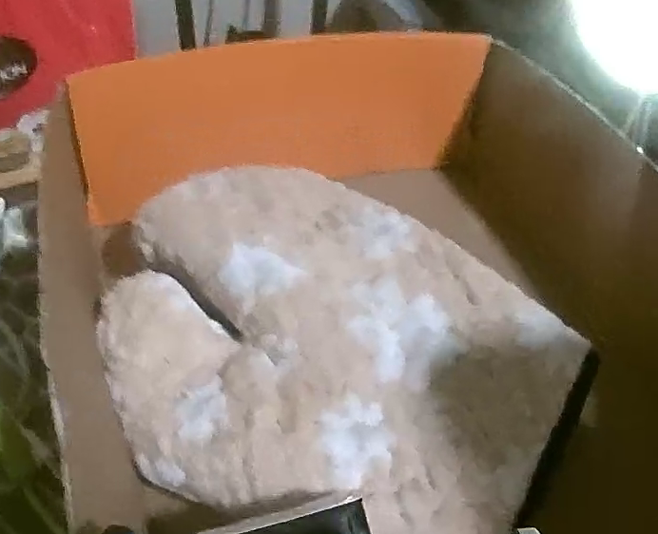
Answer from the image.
Is there an orange cardboard box in view? Yes or no?
yes
